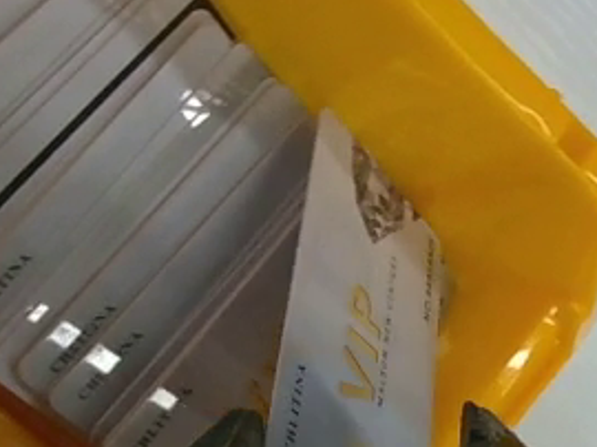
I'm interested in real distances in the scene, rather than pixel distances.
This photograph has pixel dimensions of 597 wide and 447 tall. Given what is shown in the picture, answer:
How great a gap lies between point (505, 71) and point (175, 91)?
7.1 cm

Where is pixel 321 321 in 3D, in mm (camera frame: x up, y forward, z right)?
(-19, 161, 4)

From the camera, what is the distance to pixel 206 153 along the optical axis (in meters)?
0.190

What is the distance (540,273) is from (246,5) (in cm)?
8.6

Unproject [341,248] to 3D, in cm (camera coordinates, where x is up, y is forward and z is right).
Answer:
(-0.5, 17.6, 0.9)

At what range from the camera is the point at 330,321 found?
6.42 inches

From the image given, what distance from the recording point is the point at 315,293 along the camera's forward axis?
16.2 centimetres

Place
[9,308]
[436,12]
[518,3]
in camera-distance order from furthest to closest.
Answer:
[518,3]
[9,308]
[436,12]

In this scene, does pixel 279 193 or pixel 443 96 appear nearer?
pixel 443 96

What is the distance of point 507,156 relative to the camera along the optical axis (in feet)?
0.545

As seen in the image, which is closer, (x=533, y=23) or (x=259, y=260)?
(x=259, y=260)

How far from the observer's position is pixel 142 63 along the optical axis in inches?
7.37

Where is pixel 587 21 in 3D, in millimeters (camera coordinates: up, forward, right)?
(58, 253, 84)

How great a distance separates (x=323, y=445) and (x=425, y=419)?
4.0 cm

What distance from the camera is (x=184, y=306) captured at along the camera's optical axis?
185 mm

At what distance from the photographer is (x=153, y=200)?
0.185 m

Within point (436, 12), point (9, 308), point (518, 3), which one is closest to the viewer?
point (436, 12)

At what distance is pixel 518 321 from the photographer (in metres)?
0.198

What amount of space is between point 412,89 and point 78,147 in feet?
0.225

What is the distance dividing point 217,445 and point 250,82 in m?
0.096

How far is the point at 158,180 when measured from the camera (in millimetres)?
186

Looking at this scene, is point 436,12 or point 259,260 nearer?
point 436,12

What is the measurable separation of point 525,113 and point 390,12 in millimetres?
30
